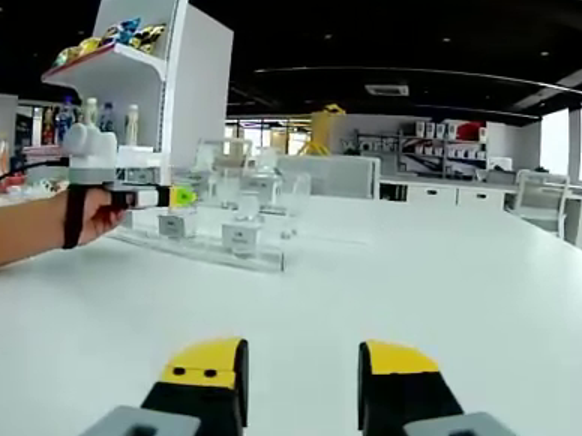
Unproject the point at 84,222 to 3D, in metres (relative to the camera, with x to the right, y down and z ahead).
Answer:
(-0.259, 0.011, 0.338)

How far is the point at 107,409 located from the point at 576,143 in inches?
243.40

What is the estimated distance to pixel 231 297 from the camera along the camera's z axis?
12.58 inches

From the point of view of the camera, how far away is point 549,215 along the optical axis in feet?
6.169

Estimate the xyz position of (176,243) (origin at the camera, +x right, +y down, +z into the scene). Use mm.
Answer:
(-167, 39, 442)

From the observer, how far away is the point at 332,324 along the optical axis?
27.2cm

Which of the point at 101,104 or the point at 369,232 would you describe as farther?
the point at 101,104

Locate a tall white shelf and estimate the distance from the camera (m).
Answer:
(168, 107), 1.219 m

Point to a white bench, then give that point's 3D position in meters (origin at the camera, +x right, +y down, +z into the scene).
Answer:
[309, 294], at (0.020, 0.083, 0.336)

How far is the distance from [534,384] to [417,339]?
0.110 m

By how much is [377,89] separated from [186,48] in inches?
131.36

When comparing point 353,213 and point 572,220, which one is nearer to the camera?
point 353,213

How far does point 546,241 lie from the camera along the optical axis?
1.754 ft

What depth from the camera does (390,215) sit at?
2.799 feet

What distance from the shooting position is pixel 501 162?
4.851 metres

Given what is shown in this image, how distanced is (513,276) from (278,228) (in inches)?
13.39

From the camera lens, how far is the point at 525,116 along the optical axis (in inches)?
176.72

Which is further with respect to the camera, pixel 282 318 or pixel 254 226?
pixel 254 226

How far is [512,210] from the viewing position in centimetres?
205.1
